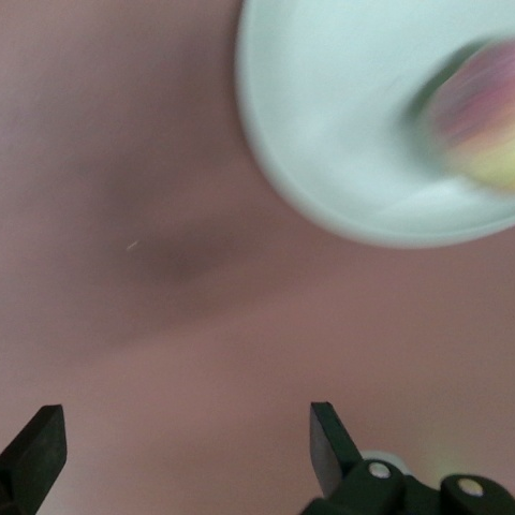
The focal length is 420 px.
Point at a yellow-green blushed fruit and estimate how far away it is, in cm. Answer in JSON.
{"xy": [501, 118], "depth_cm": 19.1}
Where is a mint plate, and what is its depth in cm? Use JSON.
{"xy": [330, 108], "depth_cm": 25.3}
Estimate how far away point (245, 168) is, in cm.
28.5
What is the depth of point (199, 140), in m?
0.28
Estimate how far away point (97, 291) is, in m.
0.36
